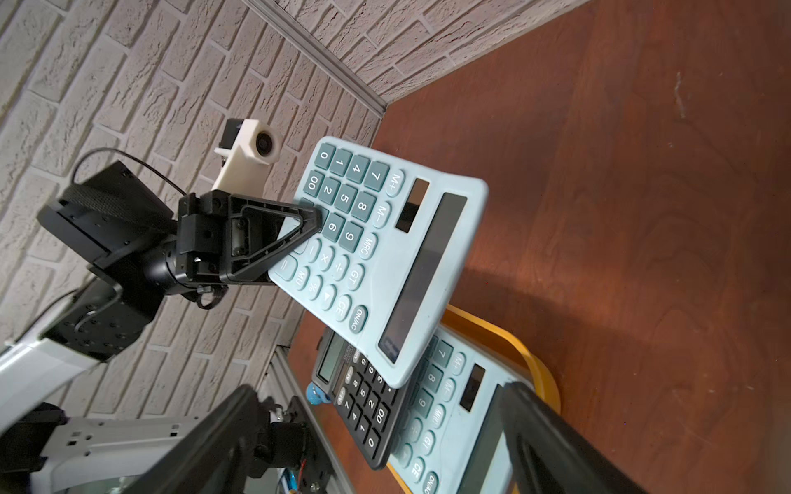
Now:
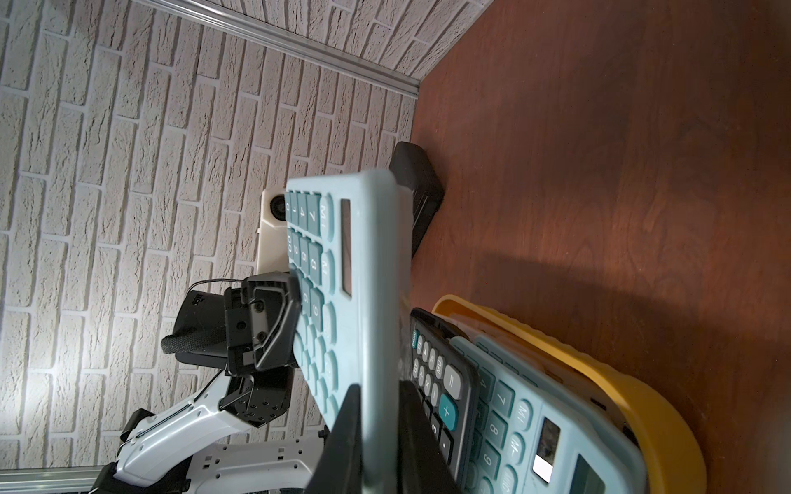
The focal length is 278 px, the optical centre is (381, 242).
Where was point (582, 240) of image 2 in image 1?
[505, 255]
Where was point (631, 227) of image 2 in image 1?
[538, 251]
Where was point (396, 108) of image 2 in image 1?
[360, 118]
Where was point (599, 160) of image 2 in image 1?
[524, 202]
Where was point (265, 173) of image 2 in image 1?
[214, 131]
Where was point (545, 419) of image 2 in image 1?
[475, 364]
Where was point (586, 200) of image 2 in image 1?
[511, 228]
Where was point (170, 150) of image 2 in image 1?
[102, 63]
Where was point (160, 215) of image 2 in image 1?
[63, 131]
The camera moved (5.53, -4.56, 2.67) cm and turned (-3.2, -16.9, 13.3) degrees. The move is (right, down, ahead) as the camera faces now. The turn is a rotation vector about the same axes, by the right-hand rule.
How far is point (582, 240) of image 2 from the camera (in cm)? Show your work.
In image 1: (505, 255)
Lens distortion: small
With the camera's turn undone = (505, 255) rotated by (3.2, 16.9, -13.3) degrees = (619, 195)
Disparity in y = 195 - 240 = -45 px
Pixels from centre = 195 - 242 = -47 px
Depth = (focal length · move down - pixels from centre · move ahead) / disparity = (278 · (-4.56) - (-47) · 2.67) / (-45) = (-1267.68 - (-125.49)) / (-45) = -1142.19 / (-45) = 25.4 cm
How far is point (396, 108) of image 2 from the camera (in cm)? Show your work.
In image 1: (360, 118)
Lens distortion: small, but non-square pixels can throw off triangulation
Depth ≈ 79.0 cm
